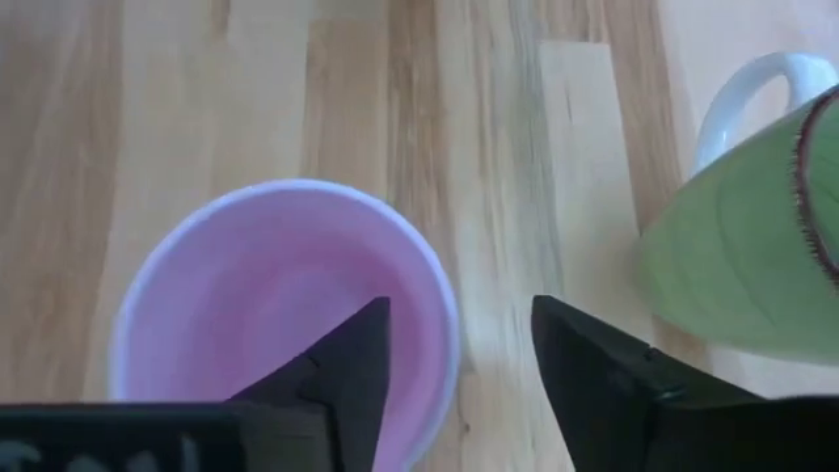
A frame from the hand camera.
**What is the lateral distance, with direction, from the gripper tips to the green mug?**
9.2 centimetres right.

**Where does the green mug lie vertically with respect to the gripper's line of approach, according to the wrist camera?**
0.7 centimetres up.

**How much more forward travel do the fingers need to be level with the green mug?**
3.1 centimetres.

